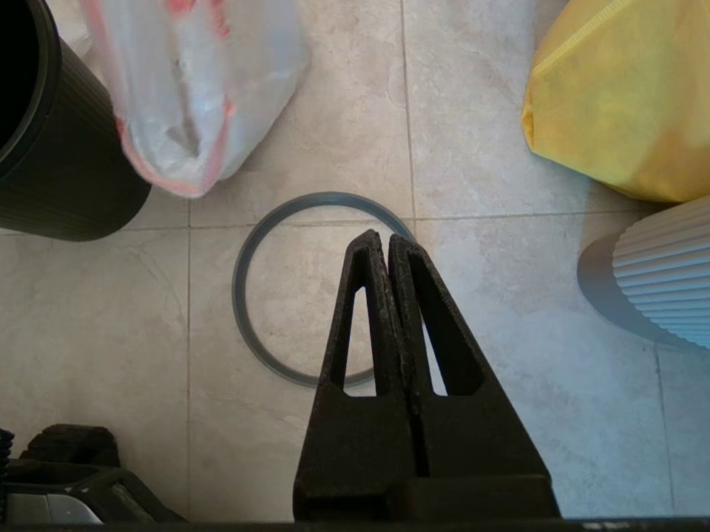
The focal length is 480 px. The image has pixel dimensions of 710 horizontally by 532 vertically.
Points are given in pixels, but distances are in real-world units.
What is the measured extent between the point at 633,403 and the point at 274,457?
47.3 cm

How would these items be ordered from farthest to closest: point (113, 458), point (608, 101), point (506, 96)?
point (506, 96), point (113, 458), point (608, 101)

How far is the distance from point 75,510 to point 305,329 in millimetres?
327

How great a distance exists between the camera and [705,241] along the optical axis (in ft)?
1.30

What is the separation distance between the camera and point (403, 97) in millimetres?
664

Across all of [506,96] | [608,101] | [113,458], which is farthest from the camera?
[506,96]

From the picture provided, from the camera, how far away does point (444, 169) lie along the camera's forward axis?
651 mm

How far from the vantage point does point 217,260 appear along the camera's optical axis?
64.1cm

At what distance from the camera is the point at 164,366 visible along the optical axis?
2.043 feet

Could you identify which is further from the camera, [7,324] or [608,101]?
[7,324]

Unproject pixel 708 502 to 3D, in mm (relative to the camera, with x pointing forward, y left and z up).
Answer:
(592, -450, -301)

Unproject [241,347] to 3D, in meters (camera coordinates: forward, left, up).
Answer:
(0.625, 0.151, -0.109)

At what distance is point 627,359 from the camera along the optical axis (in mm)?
617

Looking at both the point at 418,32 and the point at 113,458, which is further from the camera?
the point at 418,32

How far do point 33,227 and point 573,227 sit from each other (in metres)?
0.67

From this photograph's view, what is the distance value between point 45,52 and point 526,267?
58.0 cm

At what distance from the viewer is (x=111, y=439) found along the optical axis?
1.916 ft

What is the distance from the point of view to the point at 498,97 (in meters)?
0.66

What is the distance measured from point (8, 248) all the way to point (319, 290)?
1.443 feet

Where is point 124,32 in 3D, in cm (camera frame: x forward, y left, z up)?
(41.0, 20.4, 20.6)

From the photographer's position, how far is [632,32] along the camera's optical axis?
0.47m

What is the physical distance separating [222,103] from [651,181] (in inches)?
18.73
